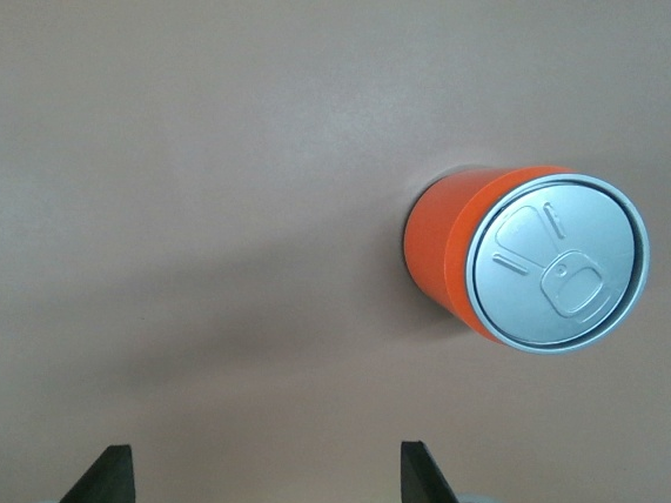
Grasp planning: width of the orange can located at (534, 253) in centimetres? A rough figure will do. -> Approx. 16 cm.
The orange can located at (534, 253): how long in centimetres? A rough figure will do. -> Approx. 25 cm.
